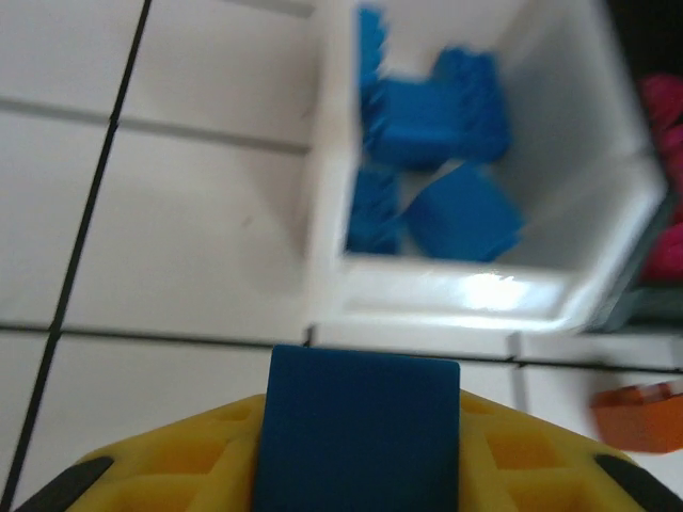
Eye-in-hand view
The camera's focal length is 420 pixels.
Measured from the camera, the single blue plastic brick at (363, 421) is 0.065 metres away.
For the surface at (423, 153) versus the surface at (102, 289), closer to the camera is the surface at (102, 289).
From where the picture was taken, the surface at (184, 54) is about 0.221 metres away.
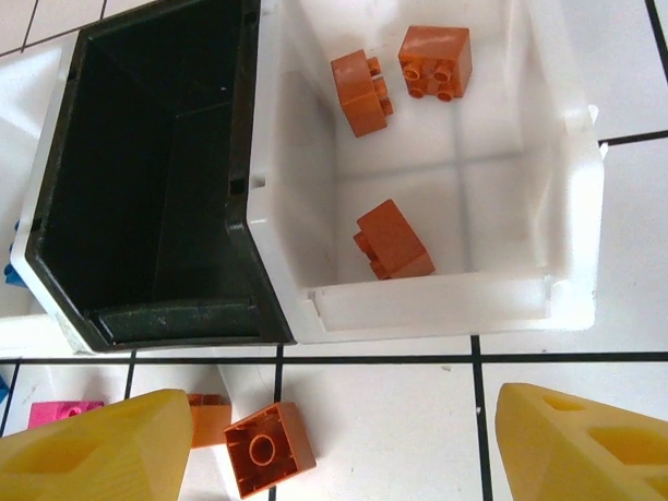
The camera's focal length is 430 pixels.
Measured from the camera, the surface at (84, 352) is 0.236 metres away.
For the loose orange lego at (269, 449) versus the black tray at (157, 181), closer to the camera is the loose orange lego.
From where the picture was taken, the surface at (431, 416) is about 0.195 metres away.
